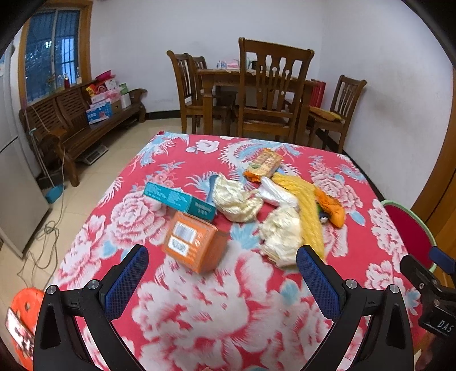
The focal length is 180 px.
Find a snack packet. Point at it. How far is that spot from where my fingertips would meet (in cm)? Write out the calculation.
Where the fingertips would meet: at (223, 241), depth ≈ 13.1 cm
Snack packet: at (264, 164), depth ≈ 29.8 cm
Ahead = object depth − fingertip depth = 29.8 − 13.1 = 16.7 cm
Right of the fingertips ≈ 7.0 cm
Down from the fingertips ≈ -8.8 cm
Distance = √(ahead² + right² + down²) = √(16.7² + 7.0² + (-8.8)²) = 20.1 cm
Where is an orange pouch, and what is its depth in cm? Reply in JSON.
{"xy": [332, 204], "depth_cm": 22.8}
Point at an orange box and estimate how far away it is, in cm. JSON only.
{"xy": [194, 243], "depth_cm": 15.2}
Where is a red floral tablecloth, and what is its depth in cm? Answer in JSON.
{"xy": [199, 308], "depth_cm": 14.8}
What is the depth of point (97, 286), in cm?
5.9
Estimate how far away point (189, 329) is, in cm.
13.1
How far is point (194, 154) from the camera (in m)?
0.366
